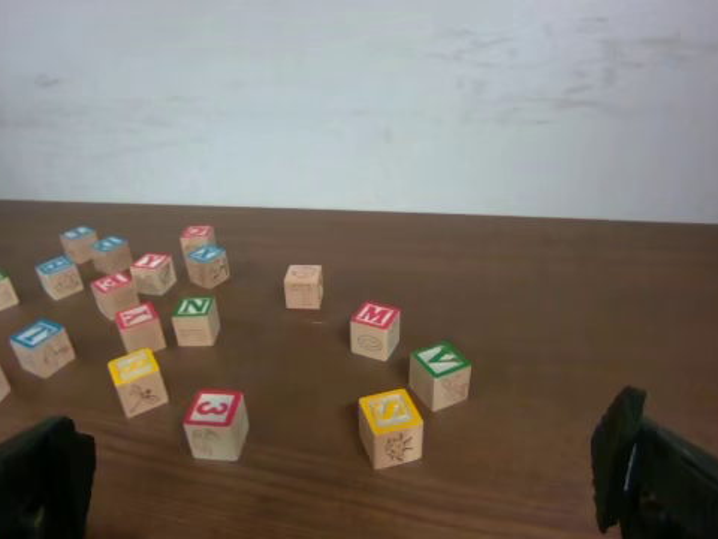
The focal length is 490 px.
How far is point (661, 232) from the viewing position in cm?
55.8

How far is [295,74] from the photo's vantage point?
56.1 centimetres

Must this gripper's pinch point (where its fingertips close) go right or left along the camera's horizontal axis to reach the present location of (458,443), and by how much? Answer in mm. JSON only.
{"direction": "right", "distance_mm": 70}

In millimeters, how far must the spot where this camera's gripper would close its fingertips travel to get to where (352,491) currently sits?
206

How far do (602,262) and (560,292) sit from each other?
7.9 centimetres

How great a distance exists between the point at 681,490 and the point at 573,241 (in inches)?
20.00

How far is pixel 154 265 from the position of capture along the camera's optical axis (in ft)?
1.50

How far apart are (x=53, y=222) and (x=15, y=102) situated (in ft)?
0.58

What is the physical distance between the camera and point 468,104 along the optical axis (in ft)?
1.81

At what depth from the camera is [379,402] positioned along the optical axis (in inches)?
11.72

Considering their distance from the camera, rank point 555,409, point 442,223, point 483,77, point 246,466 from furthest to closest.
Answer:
point 442,223, point 483,77, point 555,409, point 246,466

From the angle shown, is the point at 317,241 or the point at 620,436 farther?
the point at 317,241

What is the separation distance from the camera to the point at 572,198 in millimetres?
585

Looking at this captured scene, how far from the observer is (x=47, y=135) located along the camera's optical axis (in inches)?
25.56

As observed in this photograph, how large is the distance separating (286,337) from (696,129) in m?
0.47

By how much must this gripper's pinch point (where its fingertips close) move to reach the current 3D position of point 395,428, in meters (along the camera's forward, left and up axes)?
(0.185, -0.029, -0.056)

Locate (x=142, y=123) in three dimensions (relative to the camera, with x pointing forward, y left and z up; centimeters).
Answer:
(62.0, 28.7, 19.4)

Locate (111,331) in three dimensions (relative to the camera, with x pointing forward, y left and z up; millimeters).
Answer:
(414, 220, -55)

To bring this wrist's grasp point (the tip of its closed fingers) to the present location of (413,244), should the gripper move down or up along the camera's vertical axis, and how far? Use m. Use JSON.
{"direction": "up", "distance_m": 0.062}

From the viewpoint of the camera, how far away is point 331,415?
32.8 centimetres

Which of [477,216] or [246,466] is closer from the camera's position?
[246,466]

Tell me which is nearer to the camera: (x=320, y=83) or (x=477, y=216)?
(x=320, y=83)

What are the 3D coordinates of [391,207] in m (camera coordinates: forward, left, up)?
(0.625, -0.039, 0.079)

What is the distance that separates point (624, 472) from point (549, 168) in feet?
1.76

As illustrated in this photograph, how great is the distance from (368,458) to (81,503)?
0.23 m

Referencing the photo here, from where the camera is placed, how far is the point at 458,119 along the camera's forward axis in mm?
560

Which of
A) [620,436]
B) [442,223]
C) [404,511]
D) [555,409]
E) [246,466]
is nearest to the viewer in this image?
[620,436]
